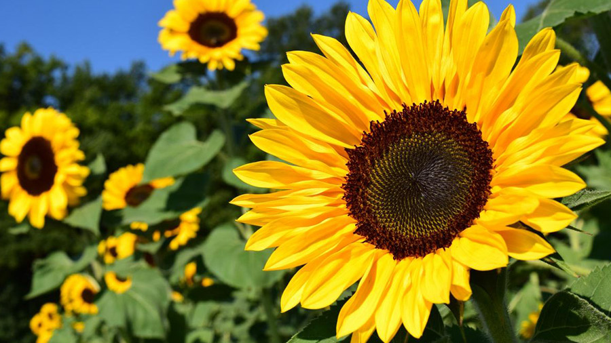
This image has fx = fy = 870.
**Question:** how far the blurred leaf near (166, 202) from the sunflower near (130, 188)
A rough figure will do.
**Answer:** ~38 centimeters

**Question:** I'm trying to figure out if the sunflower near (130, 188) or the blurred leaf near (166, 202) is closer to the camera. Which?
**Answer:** The blurred leaf

